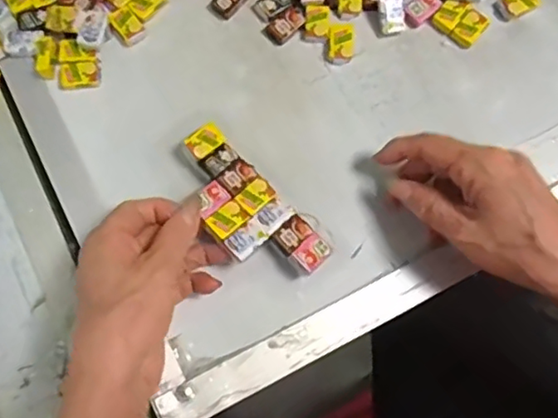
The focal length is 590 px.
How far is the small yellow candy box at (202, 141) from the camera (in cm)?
39.2
